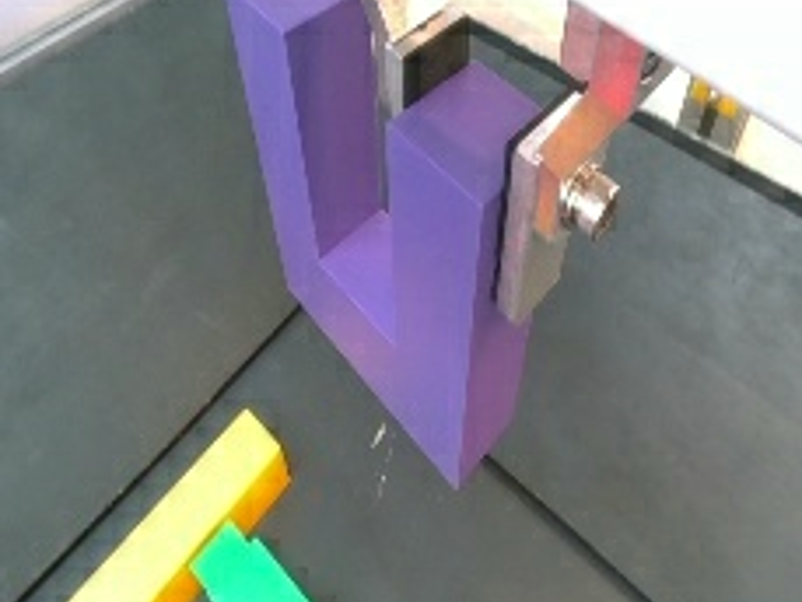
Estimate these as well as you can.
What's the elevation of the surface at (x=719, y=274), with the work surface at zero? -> 4.9 in
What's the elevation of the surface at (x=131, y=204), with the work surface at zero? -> 3.8 in
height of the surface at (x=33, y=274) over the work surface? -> 3.9 in
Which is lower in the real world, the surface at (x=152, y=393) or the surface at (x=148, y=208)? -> the surface at (x=152, y=393)
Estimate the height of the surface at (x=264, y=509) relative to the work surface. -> 0.0 in
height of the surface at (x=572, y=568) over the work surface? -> 0.0 in
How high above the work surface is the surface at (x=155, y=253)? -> 2.9 in
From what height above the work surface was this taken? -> 14.4 in
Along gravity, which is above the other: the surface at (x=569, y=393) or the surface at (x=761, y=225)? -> the surface at (x=761, y=225)
